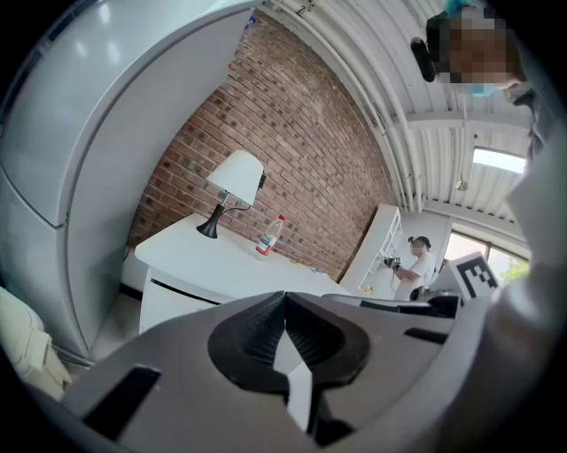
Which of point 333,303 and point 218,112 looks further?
point 218,112

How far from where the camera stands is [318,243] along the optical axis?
1.325 metres

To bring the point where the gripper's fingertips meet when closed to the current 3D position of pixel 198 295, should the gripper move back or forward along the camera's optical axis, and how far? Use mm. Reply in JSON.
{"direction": "forward", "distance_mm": 193}

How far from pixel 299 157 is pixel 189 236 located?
36.03 inches

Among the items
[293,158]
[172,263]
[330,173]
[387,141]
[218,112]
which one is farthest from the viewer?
[387,141]

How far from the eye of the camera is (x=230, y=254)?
1.620ft

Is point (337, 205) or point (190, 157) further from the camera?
point (337, 205)

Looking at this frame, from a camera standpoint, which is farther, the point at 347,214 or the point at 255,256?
the point at 347,214

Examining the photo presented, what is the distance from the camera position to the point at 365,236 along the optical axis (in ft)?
5.953

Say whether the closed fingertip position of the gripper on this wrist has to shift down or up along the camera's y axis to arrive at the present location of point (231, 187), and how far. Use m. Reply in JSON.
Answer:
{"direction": "up", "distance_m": 0.187}

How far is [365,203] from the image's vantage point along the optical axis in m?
1.596

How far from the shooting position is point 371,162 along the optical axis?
148.4 centimetres

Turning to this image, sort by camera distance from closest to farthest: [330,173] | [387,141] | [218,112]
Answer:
1. [218,112]
2. [330,173]
3. [387,141]

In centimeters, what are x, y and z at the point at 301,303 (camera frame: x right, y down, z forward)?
(1.2, 5.5, 8.6)

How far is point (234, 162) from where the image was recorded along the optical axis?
18.16 inches

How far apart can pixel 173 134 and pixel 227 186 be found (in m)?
0.493

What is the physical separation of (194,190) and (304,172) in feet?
2.631

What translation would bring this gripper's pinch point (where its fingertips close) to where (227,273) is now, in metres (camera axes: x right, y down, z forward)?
(-0.170, 0.085, 0.239)

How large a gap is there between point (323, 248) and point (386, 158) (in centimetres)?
174.1

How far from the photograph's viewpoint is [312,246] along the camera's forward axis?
129.0 centimetres

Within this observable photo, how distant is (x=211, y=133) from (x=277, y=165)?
48.4cm

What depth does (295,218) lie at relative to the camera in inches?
43.56

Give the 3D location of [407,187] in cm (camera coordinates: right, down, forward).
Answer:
(209.6, -64.9, 177.7)

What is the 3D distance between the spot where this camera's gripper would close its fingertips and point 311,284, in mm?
667

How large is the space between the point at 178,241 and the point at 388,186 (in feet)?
8.865

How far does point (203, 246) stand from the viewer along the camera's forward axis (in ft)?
1.353

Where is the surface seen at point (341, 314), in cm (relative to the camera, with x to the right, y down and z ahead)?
(3.1, 4.9, 6.1)
